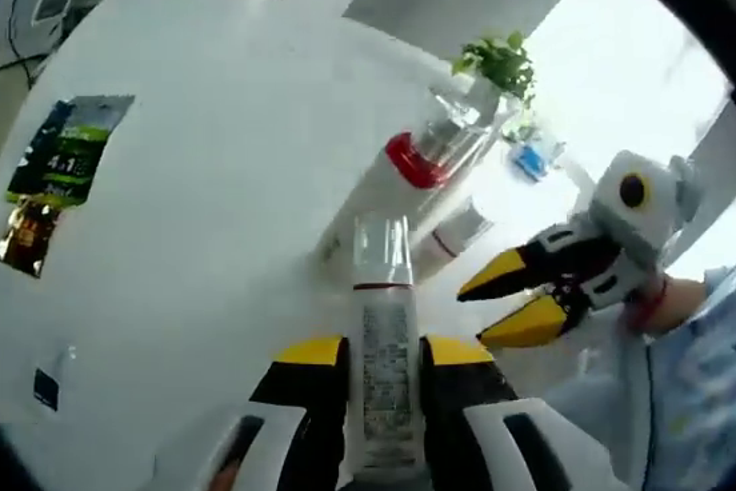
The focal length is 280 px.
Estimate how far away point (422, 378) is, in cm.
9.1
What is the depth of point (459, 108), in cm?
14.7
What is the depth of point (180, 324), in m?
0.139
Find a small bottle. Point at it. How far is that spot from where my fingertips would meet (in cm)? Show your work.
Where the fingertips would meet: pixel (374, 318), depth ~ 12.4 cm
Small bottle: pixel (450, 239), depth ~ 20.1 cm
Ahead = object depth - fingertip depth = 20.1 - 12.4 = 7.7 cm
Right of the fingertips ~ 5.3 cm
Down from the fingertips ~ -2.9 cm
Straight-line distance = sqrt(ahead**2 + right**2 + down**2) = sqrt(7.7**2 + 5.3**2 + (-2.9)**2) = 9.8 cm
